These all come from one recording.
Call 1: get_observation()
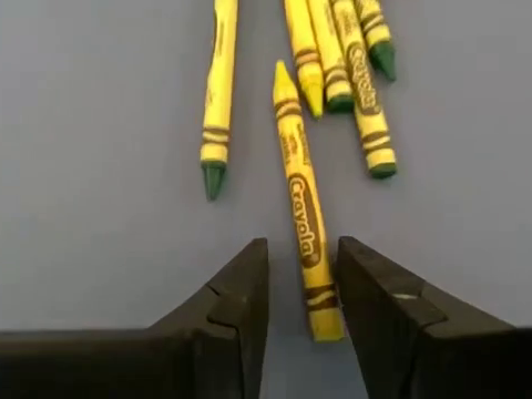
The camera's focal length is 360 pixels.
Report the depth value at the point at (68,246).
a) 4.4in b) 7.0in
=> a
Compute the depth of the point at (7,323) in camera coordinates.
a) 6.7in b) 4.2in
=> b
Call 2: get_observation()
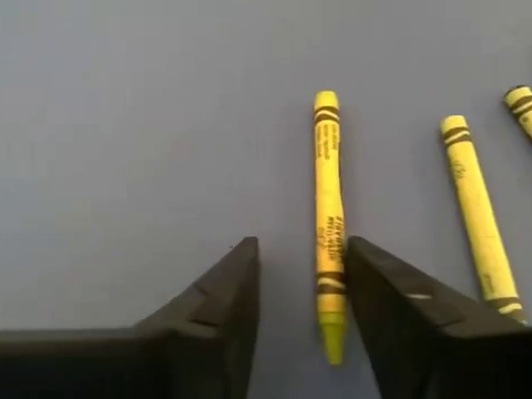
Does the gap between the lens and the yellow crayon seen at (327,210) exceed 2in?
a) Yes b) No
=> a
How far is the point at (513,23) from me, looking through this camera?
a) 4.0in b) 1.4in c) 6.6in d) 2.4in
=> c
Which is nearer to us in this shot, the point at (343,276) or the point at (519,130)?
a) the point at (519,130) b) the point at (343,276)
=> b
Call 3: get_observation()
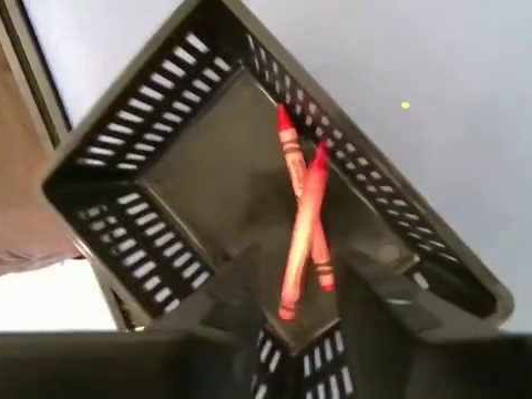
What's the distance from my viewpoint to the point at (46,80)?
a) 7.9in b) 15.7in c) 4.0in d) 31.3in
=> a
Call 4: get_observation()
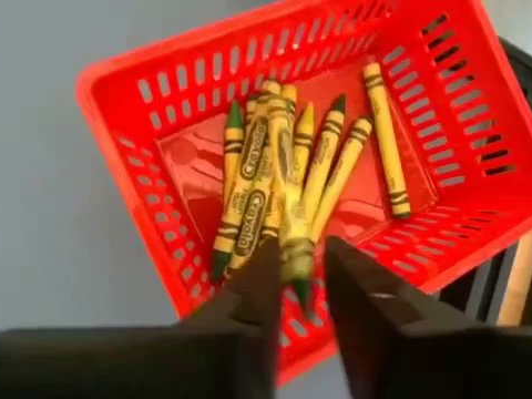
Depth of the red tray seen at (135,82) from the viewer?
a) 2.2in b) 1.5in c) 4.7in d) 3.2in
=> c
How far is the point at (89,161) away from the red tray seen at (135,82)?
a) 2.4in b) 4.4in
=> a
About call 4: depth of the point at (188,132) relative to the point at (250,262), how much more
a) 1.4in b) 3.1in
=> b
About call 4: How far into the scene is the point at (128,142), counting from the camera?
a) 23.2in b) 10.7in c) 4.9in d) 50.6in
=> c
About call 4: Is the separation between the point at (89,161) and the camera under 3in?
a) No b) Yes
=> a
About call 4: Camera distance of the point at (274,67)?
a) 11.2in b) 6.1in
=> b
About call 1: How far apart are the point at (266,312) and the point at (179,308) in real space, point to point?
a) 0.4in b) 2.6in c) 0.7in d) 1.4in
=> d
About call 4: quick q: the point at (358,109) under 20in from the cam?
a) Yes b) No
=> a
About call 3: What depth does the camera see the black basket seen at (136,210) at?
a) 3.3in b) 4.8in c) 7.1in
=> c
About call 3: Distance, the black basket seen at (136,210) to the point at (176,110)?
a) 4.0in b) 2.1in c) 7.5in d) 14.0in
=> b
